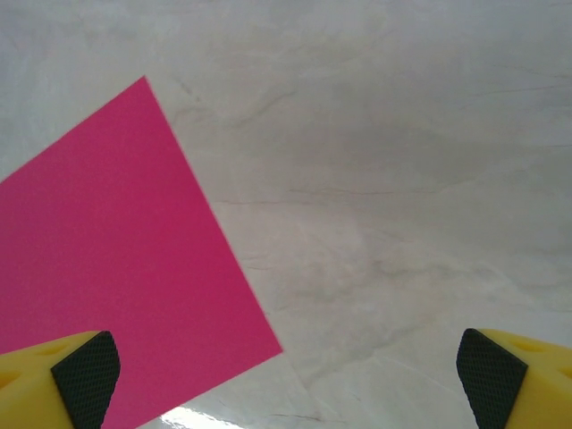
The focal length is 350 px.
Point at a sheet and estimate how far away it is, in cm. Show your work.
Pixel: (117, 259)
Endpoints: (41, 152), (170, 409)
Size in pixels = sqrt((170 - 41)**2 + (409 - 152)**2) = 288 px
Physical size ~ 19.0 cm
Depth = focal length * physical size / size in pixels = 350 * 19.0 / 288 = 23.1 cm
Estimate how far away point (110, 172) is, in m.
0.225
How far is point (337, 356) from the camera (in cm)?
17.9
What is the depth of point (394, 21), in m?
0.187
